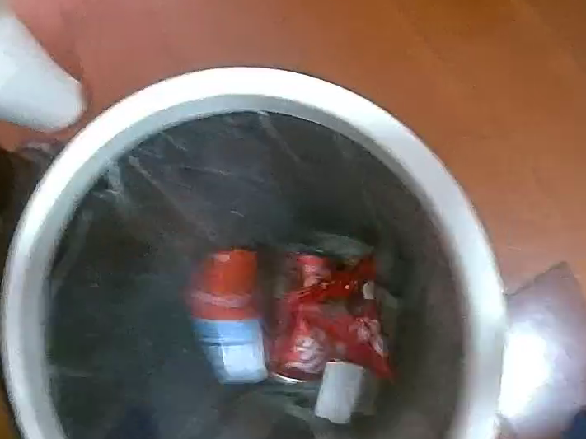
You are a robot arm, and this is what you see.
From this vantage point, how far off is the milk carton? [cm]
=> 36 cm.
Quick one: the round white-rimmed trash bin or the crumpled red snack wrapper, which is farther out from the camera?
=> The crumpled red snack wrapper.
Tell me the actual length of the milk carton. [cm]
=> 10 cm.
